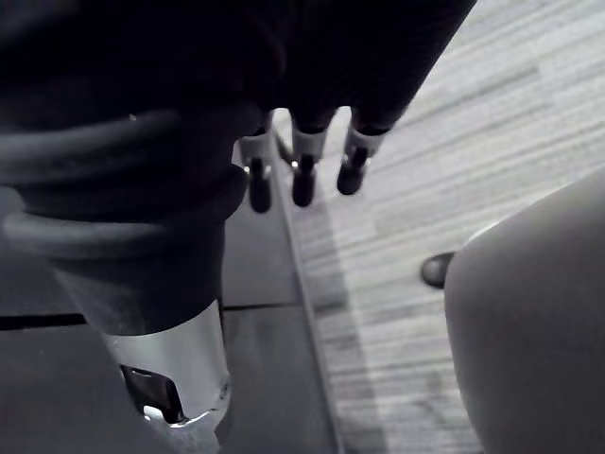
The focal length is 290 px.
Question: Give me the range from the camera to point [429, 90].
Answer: 58.7 centimeters

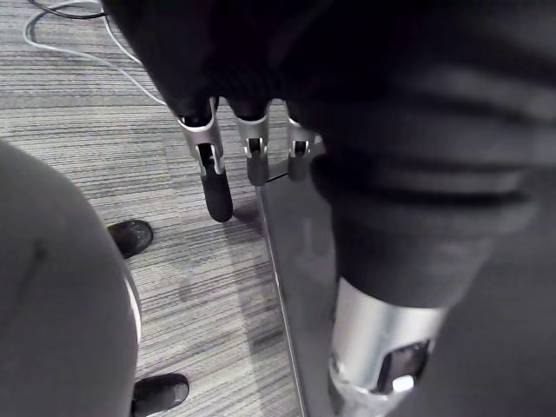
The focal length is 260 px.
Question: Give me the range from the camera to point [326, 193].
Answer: 6.1 centimeters

